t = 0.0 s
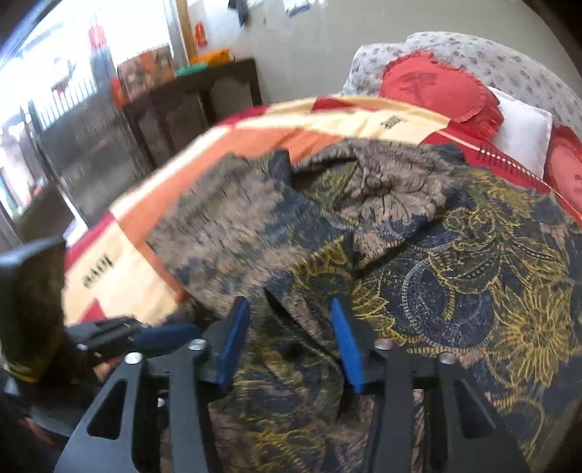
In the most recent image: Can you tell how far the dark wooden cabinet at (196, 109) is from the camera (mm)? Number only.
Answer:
1781
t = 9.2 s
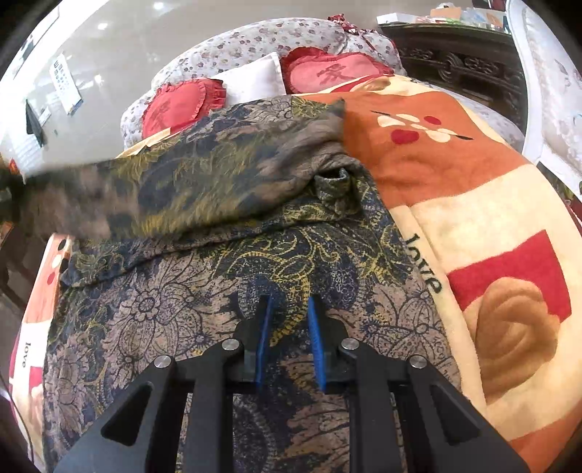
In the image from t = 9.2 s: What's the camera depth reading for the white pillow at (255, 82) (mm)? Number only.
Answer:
627
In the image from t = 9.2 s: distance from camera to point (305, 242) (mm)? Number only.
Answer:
154
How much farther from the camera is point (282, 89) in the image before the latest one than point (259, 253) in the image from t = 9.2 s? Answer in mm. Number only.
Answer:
1162
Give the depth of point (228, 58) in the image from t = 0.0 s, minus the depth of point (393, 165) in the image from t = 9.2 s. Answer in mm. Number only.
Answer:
998
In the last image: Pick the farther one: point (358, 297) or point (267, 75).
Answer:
point (267, 75)
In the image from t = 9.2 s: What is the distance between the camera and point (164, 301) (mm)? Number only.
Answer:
143
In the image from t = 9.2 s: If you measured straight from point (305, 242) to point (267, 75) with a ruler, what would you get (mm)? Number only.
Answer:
781
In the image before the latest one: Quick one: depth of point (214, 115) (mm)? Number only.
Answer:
1922
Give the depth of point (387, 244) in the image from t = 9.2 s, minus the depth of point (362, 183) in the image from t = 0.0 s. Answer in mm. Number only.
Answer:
-44
